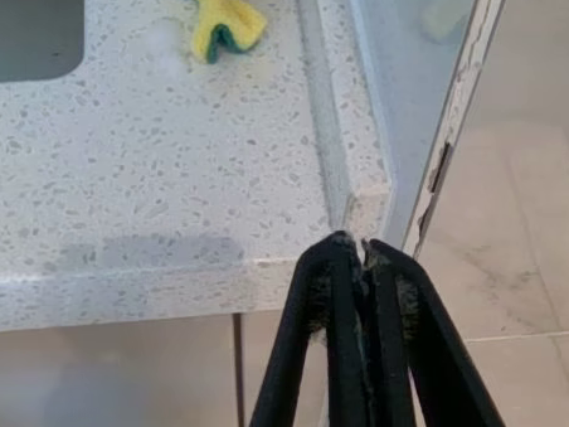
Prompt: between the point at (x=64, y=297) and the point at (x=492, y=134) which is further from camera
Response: point at (x=64, y=297)

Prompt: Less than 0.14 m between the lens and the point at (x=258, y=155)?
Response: No

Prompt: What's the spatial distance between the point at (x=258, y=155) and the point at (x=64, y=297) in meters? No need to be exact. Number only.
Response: 0.09

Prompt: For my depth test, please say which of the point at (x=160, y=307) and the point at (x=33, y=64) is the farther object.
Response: point at (x=33, y=64)

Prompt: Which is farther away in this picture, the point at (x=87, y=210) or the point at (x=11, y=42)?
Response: point at (x=11, y=42)

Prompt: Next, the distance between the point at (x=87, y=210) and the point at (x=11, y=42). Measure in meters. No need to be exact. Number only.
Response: 0.38

